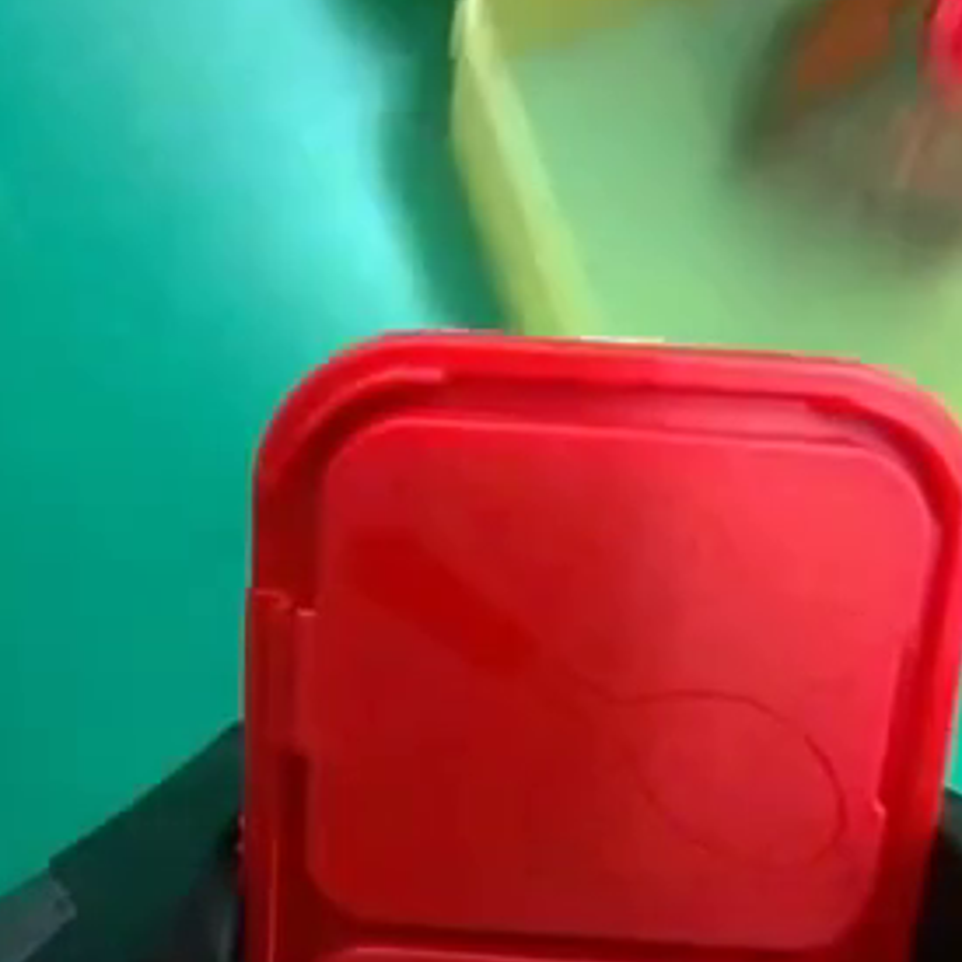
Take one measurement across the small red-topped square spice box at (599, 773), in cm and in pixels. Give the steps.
Physical size ≈ 4.6 cm
Opposite edges: (247, 766), (943, 781)
Apparent size = √((943 - 247)² + (781 - 766)²) = 696 px
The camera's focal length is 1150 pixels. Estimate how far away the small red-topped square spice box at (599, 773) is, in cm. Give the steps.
Depth = focal length × physical size / apparent size = 1150 × 4.6 / 696 = 7.6 cm
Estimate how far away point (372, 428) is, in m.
0.071
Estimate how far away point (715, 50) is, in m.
0.253
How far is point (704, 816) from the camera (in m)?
0.075
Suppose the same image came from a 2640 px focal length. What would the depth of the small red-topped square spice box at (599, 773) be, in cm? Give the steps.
Depth = focal length × physical size / apparent size = 2640 × 4.6 / 696 = 17.4 cm
